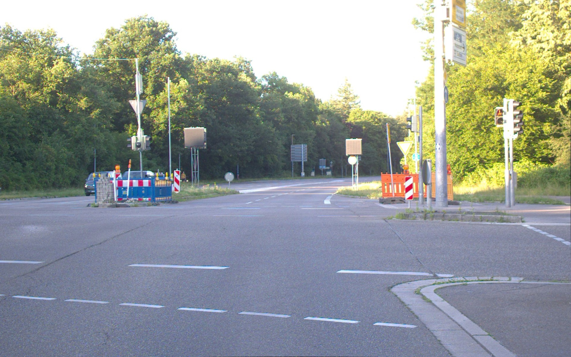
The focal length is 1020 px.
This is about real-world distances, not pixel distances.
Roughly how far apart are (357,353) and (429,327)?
1.47m

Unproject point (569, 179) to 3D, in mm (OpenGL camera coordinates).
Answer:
(13827, -227, -49264)

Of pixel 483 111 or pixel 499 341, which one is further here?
pixel 483 111

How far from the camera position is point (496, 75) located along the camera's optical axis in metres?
60.5

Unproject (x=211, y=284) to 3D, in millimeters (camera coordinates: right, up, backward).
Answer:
(-867, -1305, -12183)

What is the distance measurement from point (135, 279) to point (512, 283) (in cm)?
467

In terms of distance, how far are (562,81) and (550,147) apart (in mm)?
5915

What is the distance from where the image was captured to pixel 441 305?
1049 centimetres

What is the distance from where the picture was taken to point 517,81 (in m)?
60.9

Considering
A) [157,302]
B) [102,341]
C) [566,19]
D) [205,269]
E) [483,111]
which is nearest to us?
[102,341]

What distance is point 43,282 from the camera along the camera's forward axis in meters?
12.7

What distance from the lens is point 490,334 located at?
346 inches

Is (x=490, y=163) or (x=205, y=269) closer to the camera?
(x=205, y=269)

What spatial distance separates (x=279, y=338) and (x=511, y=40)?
69.3 metres

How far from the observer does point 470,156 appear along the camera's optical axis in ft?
199

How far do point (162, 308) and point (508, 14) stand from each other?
68.7 m

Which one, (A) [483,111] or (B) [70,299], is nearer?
(B) [70,299]

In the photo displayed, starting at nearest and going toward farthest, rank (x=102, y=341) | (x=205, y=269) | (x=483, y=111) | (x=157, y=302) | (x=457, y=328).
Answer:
(x=102, y=341)
(x=457, y=328)
(x=157, y=302)
(x=205, y=269)
(x=483, y=111)

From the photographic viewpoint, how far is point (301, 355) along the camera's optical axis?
26.1ft

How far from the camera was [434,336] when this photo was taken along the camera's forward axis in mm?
8743

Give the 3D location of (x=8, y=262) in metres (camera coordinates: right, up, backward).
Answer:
(-4.11, -1.30, -15.23)

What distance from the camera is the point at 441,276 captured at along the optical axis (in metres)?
12.9

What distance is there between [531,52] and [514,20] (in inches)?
445
